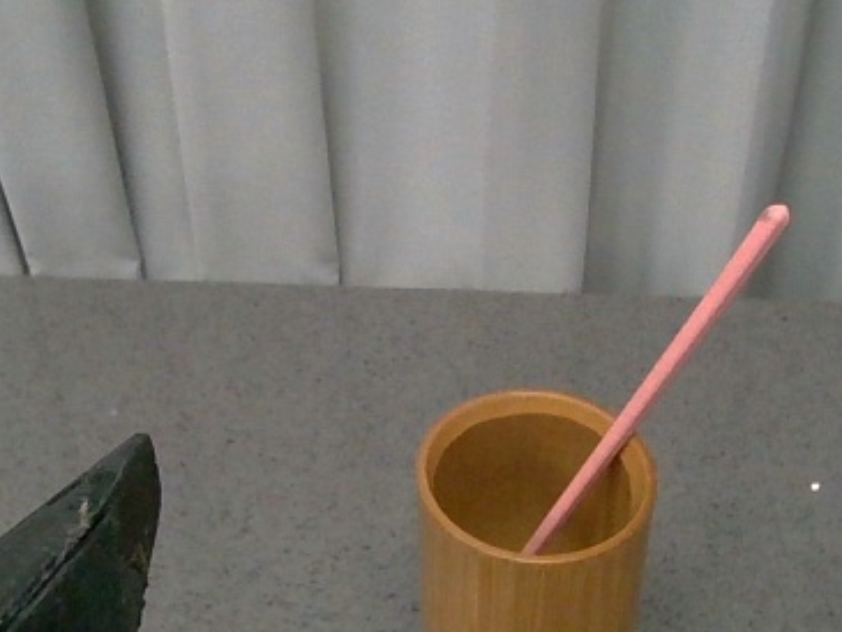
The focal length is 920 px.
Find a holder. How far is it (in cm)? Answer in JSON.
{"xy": [531, 610], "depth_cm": 28.7}
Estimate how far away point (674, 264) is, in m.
0.64
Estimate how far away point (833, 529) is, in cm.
44.9
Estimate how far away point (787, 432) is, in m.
0.51
